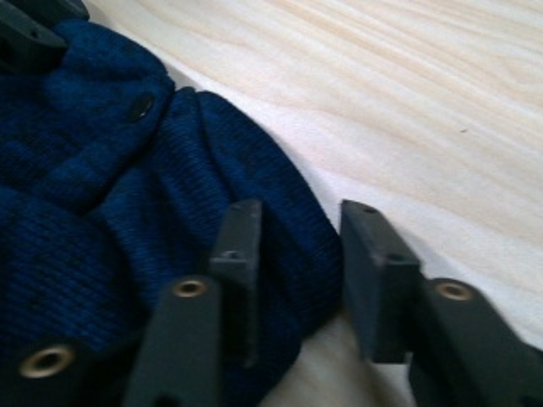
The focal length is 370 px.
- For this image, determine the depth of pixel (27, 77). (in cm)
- 13.3 cm
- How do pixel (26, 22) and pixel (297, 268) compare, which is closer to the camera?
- Pixel (297, 268)
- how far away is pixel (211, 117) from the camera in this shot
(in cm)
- 11.4 cm
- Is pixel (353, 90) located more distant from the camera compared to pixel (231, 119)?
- Yes
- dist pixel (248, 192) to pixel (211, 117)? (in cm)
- 3.1 cm
